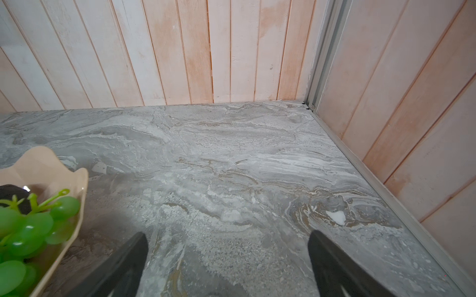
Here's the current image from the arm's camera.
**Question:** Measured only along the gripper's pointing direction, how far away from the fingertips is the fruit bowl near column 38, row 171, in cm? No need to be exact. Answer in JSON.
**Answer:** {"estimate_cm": 11}

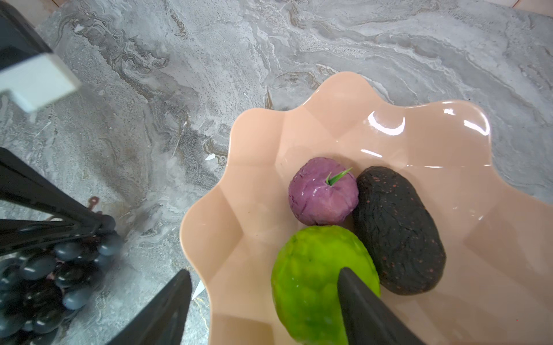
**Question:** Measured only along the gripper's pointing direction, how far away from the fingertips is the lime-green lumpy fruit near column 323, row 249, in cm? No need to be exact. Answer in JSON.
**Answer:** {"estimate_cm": 2}

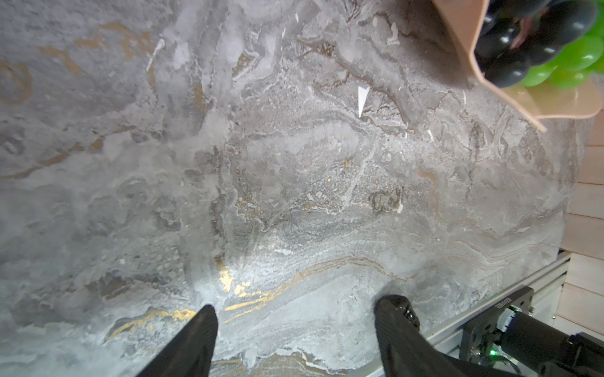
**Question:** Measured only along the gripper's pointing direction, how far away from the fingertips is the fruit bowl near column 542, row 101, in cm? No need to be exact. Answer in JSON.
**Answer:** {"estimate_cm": 10}

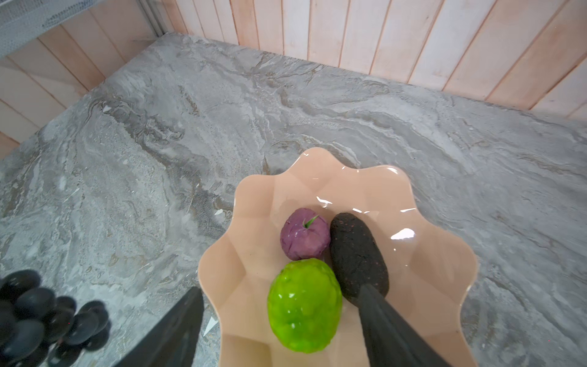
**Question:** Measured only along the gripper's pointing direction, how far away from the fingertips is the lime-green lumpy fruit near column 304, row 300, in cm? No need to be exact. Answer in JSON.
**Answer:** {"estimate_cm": 5}

